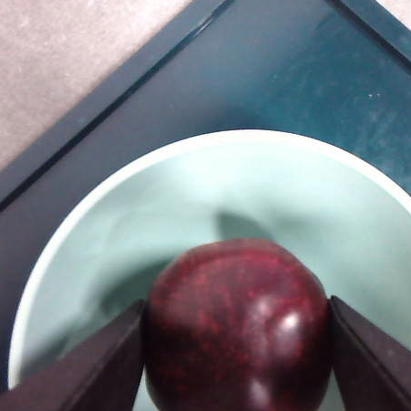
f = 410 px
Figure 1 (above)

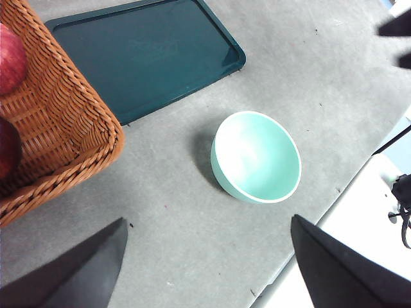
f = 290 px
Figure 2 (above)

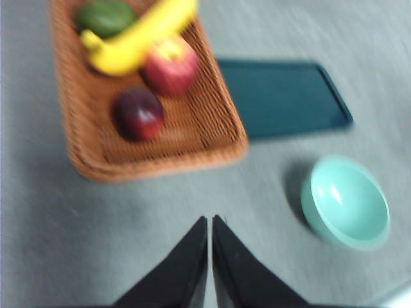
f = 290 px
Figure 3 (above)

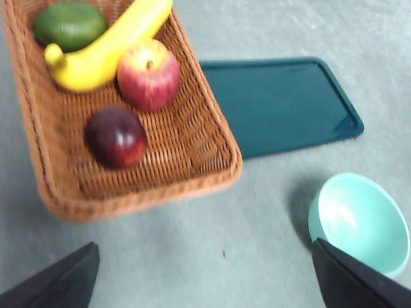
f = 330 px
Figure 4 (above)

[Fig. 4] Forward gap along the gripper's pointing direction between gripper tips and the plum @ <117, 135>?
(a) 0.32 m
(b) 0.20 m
b
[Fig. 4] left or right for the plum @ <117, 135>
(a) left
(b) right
a
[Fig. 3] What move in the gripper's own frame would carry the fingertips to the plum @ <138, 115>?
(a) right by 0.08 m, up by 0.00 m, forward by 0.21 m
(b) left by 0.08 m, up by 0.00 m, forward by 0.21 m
b
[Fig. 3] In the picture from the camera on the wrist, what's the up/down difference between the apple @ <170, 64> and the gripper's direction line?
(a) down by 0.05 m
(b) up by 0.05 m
b
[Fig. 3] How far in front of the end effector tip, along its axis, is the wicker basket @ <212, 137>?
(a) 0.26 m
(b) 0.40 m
a
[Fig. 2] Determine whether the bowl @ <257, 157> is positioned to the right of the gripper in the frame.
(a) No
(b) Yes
b
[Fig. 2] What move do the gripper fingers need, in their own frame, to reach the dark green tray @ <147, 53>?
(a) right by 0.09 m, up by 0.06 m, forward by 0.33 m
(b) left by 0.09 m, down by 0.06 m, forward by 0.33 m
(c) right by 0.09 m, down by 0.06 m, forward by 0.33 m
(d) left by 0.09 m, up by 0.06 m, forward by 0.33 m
d
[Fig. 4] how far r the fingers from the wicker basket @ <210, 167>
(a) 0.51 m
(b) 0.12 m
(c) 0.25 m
c
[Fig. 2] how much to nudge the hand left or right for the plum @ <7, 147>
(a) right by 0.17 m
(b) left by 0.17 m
b
